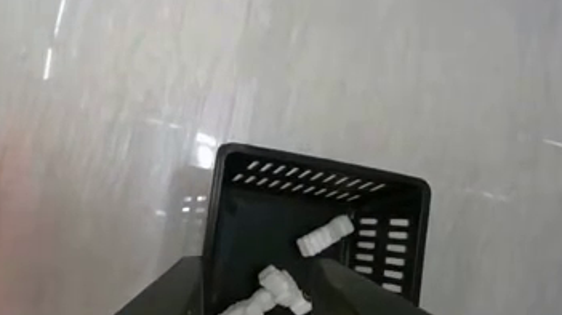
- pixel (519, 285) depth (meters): 0.353
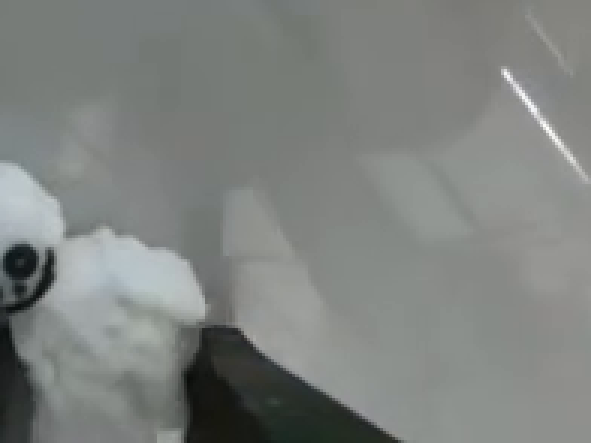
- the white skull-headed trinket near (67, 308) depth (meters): 0.092
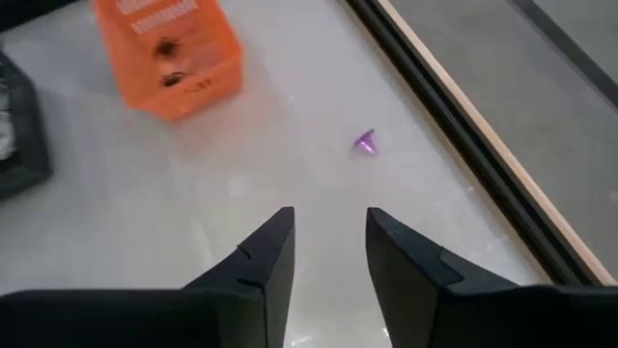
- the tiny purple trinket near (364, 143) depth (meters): 0.300
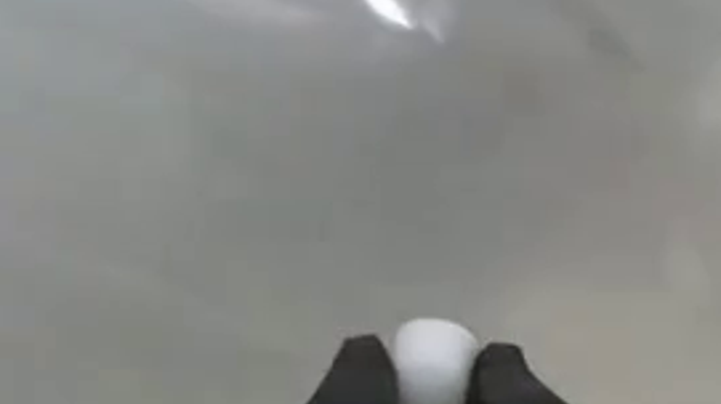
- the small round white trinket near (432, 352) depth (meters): 0.101
